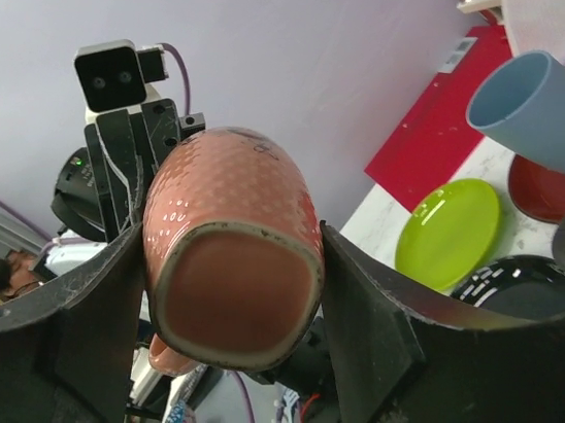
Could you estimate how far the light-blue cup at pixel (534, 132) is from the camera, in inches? 12.7 in
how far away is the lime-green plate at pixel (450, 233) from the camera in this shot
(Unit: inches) 18.5 in
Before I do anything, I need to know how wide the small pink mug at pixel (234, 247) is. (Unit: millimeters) 51 mm
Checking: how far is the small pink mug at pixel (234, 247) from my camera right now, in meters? 0.109 m
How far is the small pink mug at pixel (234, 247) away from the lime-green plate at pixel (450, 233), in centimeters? 44.3 cm
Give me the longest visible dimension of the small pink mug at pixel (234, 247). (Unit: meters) 0.085 m
